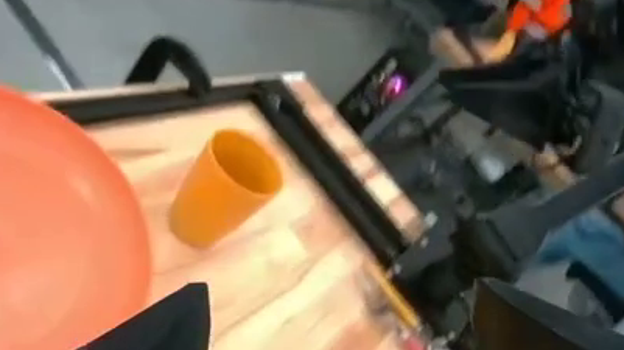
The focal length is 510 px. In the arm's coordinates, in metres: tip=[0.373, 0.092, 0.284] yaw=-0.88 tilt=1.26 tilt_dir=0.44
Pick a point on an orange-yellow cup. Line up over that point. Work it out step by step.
Orange-yellow cup: pixel (221, 204)
Where the gripper would land: below the picture
Gap right in the picture ≈ 0.067 m
Gap up in the picture ≈ 0.263 m
Picture right, in the arm's axes = (cos(yaw), sin(yaw)) = (cos(-0.88), sin(-0.88)) = (0.637, -0.771)
Picture up, in the arm's axes = (-sin(yaw), cos(yaw)) = (0.771, 0.637)
Move = gap right × picture right + gap up × picture up = 0.067 × (0.637, -0.771) + 0.263 × (0.771, 0.637) = (0.245, 0.116) m
New position = tip + move = (0.373, 0.092) + (0.245, 0.116) = (0.618, 0.208) m
Distance to move = √(0.245² + 0.116²) = 0.271 m
Lined up before moving (within 0.02 m)? 0.271 ≥ 0.02, so no
